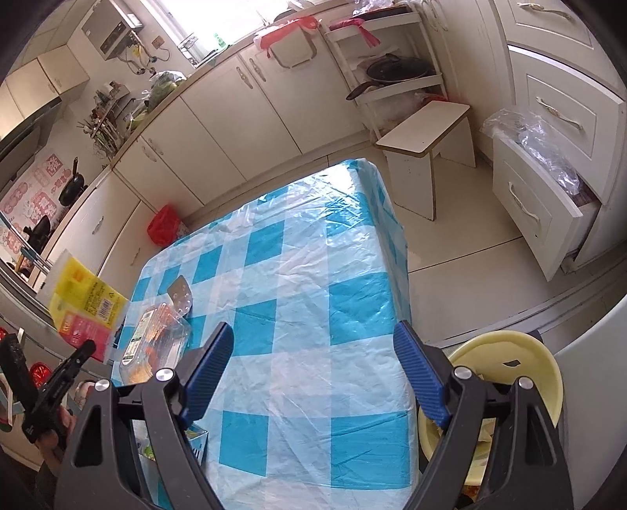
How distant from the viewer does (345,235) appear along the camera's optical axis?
0.24m

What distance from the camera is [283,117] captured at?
102.0 centimetres

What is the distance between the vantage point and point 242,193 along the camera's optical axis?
1.38m

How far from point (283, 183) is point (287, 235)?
41.36 inches

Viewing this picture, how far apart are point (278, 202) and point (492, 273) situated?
57.6 cm

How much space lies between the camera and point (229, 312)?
0.26 meters

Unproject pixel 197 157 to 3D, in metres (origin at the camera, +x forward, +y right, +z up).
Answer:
(1.160, -0.660, 0.601)

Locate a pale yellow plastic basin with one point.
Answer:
(548, 368)

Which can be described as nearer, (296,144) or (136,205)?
(296,144)

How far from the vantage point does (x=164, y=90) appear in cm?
82.5

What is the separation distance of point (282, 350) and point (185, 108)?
129.0 centimetres

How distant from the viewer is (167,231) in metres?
1.32

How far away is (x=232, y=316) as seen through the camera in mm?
251

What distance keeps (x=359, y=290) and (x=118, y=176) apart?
1.76 metres

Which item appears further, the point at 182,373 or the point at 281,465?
the point at 281,465

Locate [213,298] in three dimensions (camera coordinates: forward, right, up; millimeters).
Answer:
(284, -126, -44)

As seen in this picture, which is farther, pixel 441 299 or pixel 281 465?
pixel 441 299

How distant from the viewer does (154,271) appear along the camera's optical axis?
1.374 feet
